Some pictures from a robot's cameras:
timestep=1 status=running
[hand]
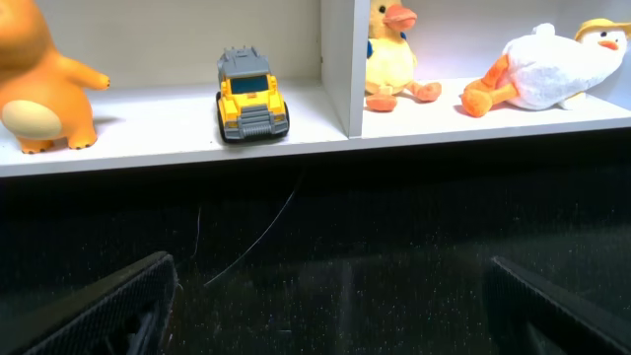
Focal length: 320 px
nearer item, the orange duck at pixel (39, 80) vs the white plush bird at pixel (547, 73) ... the orange duck
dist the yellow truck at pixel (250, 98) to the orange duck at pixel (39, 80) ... 17 cm
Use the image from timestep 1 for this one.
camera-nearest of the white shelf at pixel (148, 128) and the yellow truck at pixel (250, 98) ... the yellow truck
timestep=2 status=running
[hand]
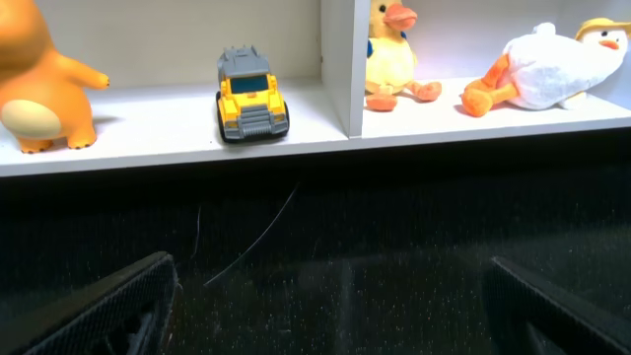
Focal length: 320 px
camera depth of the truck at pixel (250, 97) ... 27 cm
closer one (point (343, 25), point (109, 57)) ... point (343, 25)
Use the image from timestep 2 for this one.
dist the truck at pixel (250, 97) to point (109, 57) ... 25 cm
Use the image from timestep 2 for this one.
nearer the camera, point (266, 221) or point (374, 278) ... point (374, 278)
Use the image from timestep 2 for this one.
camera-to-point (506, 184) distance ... 38 cm
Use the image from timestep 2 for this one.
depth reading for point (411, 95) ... 37 cm
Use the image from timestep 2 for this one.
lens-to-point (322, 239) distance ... 32 cm
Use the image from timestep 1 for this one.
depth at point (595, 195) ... 36 cm
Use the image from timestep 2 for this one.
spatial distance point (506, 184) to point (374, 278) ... 22 cm
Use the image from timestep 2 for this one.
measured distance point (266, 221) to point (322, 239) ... 7 cm
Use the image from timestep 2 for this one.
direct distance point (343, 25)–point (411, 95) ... 14 cm
